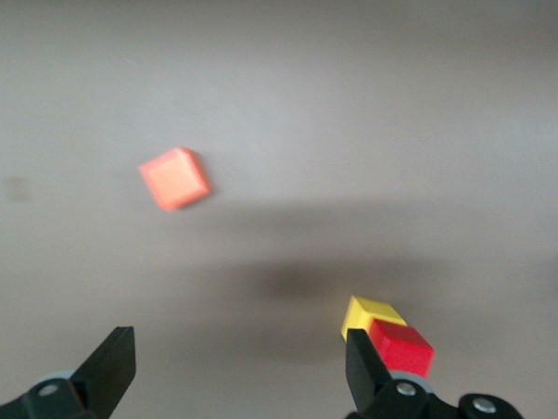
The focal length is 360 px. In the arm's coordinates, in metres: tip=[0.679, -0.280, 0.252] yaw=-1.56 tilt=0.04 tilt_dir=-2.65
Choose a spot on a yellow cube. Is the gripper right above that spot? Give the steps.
Yellow cube: pixel (363, 311)
Going straight down, the gripper lands at: (251, 226)
Offset right in the image ≈ 0.124 m
Offset up in the image ≈ -0.092 m
Image right, in the arm's axes = (cos(yaw), sin(yaw)) = (cos(-1.56), sin(-1.56)) = (0.011, -1.000)
Image up, in the arm's axes = (-sin(yaw), cos(yaw)) = (1.000, 0.011)
Move = offset right · image right + offset up · image up = 0.124 · (0.011, -1.000) + (-0.092) · (1.000, 0.011) = (-0.091, -0.125) m
New position = tip + move = (0.679, -0.280) + (-0.091, -0.125) = (0.588, -0.405) m
Length of the move = √((-0.091)² + (-0.125)²) = 0.155 m
Lined up (within 0.02 m)? 0.155 ≥ 0.02, so no
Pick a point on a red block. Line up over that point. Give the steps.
Red block: pixel (404, 351)
Going straight down, the gripper lands at: (251, 226)
Offset right in the image ≈ 0.146 m
Offset up in the image ≈ -0.107 m
Image right, in the arm's axes = (cos(yaw), sin(yaw)) = (cos(-1.56), sin(-1.56)) = (0.011, -1.000)
Image up, in the arm's axes = (-sin(yaw), cos(yaw)) = (1.000, 0.011)
Move = offset right · image right + offset up · image up = 0.146 · (0.011, -1.000) + (-0.107) · (1.000, 0.011) = (-0.105, -0.147) m
New position = tip + move = (0.679, -0.280) + (-0.105, -0.147) = (0.574, -0.427) m
Length of the move = √((-0.105)² + (-0.147)²) = 0.181 m
Lined up before the move (within 0.02 m)? 0.181 ≥ 0.02, so no
